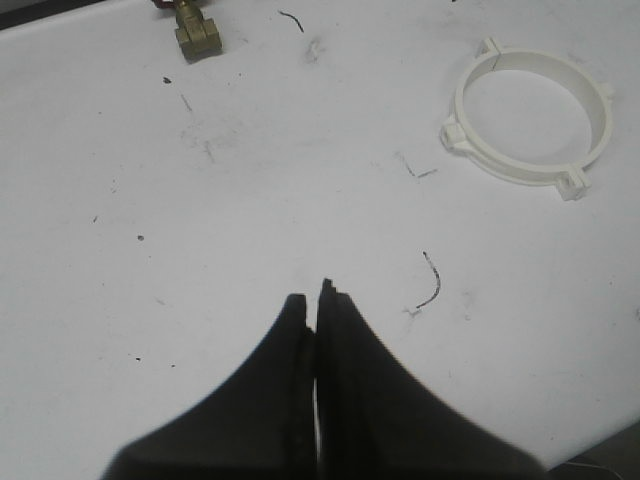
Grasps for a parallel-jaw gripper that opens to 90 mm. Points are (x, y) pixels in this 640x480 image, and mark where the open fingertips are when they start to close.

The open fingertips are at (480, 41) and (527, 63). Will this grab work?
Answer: No

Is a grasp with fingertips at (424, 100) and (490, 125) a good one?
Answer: Yes

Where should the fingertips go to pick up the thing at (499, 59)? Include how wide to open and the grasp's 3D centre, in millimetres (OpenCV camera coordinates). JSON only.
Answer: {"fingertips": [[577, 135], [618, 151]], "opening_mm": 31, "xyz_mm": [214, -58, 381]}

